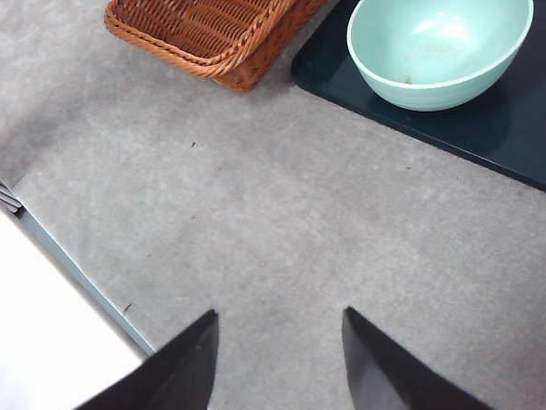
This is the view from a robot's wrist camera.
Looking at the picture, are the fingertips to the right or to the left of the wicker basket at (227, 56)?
Right

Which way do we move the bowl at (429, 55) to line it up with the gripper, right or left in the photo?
Left

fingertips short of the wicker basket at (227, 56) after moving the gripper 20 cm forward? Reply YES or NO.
YES

